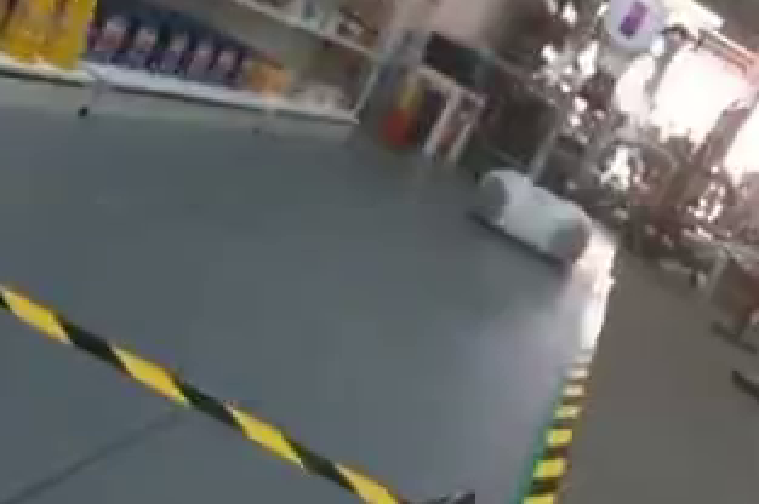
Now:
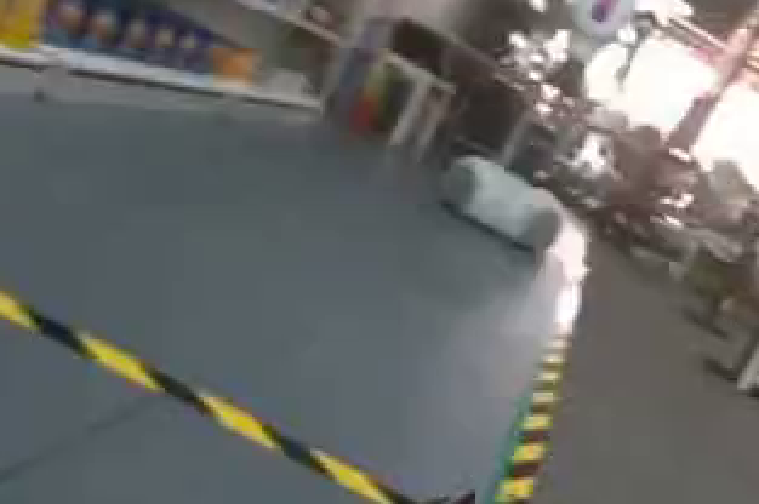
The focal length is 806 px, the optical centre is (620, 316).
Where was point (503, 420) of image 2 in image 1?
[527, 435]
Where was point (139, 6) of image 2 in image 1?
[181, 24]
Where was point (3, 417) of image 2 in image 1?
[37, 430]
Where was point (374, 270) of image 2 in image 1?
[403, 282]
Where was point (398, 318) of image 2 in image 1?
[425, 331]
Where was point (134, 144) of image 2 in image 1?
[172, 158]
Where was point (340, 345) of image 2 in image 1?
[367, 358]
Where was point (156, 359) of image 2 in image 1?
[185, 372]
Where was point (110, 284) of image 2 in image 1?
[144, 298]
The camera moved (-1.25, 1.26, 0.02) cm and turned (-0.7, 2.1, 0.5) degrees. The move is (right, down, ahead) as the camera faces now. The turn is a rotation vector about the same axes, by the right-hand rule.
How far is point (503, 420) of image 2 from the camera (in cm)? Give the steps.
Same point in image 1: (527, 435)
Lens distortion: small
Corrected for the turn = (527, 435) rotated by (0.7, -2.1, -0.5) degrees = (498, 426)
Parallax in y = 426 − 420 = 6 px, too small to triangulate
Depth ≈ 177.1 cm
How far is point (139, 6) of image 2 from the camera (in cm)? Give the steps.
Same point in image 1: (181, 24)
Lens distortion: small
Corrected for the turn = (181, 24) rotated by (0.7, -2.1, -0.5) degrees = (137, 11)
Parallax in y = 11 − 6 = 5 px, too small to triangulate
Depth ≈ 263.3 cm
